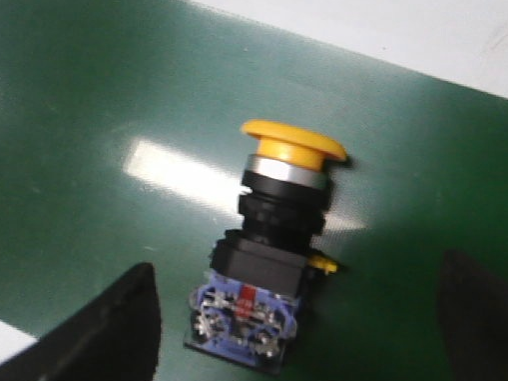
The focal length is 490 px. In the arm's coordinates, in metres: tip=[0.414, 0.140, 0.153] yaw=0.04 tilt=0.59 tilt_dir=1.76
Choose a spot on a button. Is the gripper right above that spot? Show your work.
Button: at (266, 252)
Going straight down, the gripper lands at: (324, 287)
Error right in the picture ~ -0.016 m
Error up in the picture ~ 0.013 m
Picture right, in the arm's axes = (cos(yaw), sin(yaw)) = (cos(0.04), sin(0.04)) = (0.999, 0.040)
Picture up, in the arm's axes = (-sin(yaw), cos(yaw)) = (-0.040, 0.999)
Move = error right * picture right + error up * picture up = -0.016 * (0.999, 0.040) + 0.013 * (-0.040, 0.999) = (-0.017, 0.012) m
Goal = tip + move = (0.414, 0.140) + (-0.017, 0.012) = (0.397, 0.152) m
Length of the move = sqrt((-0.017)**2 + 0.012**2) = 0.021 m
Lined up (within 0.02 m)? 0.021 >= 0.02, so no
